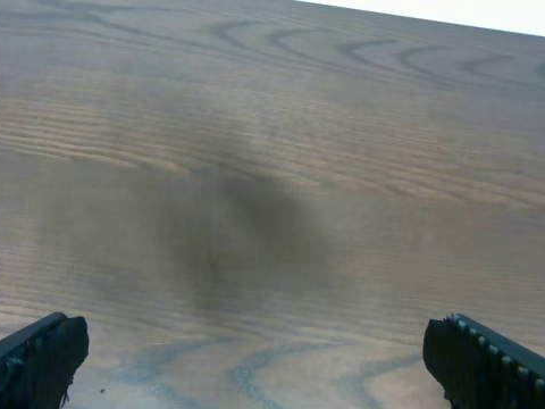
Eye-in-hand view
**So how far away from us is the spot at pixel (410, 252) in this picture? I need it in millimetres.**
429 millimetres

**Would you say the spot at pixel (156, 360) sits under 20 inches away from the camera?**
yes

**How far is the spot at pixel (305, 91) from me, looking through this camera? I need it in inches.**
20.2 inches

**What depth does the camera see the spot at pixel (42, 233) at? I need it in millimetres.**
375 millimetres

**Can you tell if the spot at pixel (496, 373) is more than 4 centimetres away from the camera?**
yes

